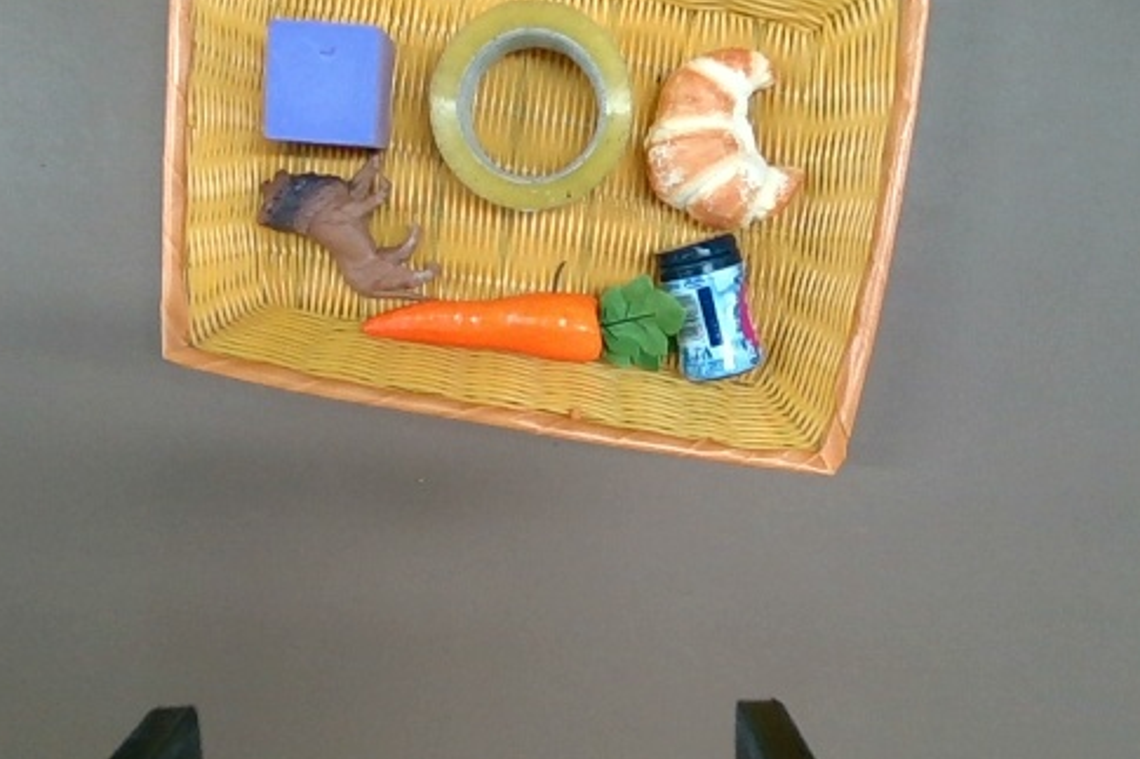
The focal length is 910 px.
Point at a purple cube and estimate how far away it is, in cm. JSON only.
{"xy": [330, 71], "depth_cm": 48.3}
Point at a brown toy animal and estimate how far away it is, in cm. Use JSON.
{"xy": [330, 207], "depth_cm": 52.9}
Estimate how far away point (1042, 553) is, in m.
0.583
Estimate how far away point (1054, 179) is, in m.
0.540
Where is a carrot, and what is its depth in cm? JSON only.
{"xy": [551, 325], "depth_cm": 53.9}
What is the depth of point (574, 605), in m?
0.603
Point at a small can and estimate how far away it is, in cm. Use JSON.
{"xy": [701, 276], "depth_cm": 51.7}
